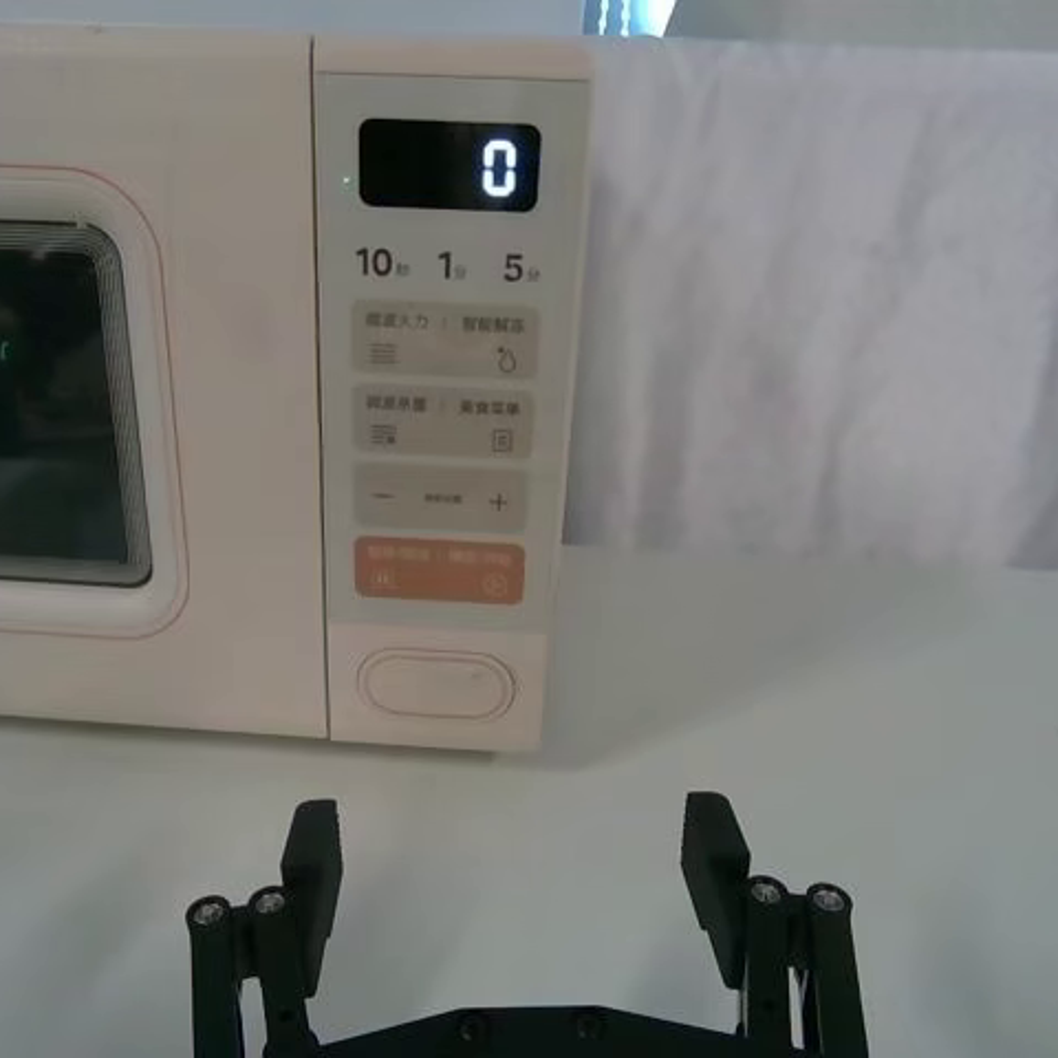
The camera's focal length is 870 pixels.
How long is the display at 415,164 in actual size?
~5.2 centimetres.
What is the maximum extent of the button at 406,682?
~5.7 centimetres.
